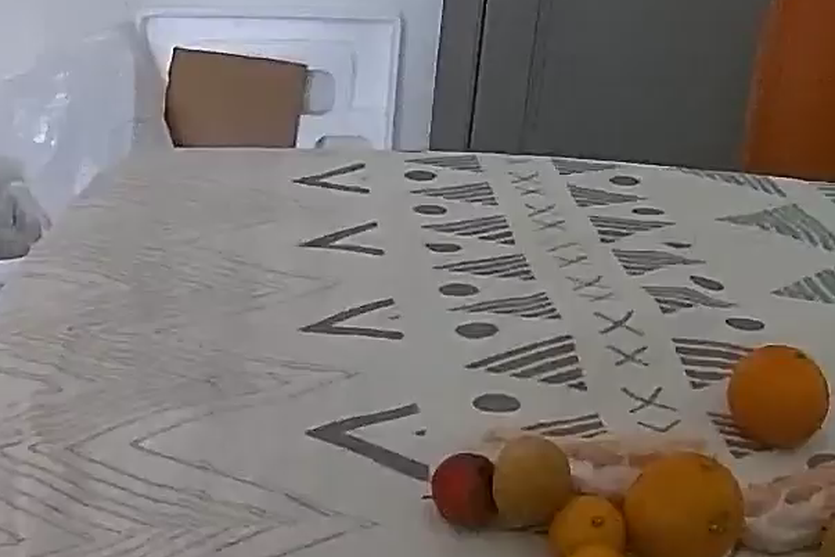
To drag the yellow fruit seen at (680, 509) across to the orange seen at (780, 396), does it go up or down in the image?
Up

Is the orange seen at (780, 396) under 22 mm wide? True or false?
False

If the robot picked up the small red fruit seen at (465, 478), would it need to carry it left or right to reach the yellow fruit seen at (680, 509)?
Right

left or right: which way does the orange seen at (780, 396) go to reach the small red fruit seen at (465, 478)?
Left

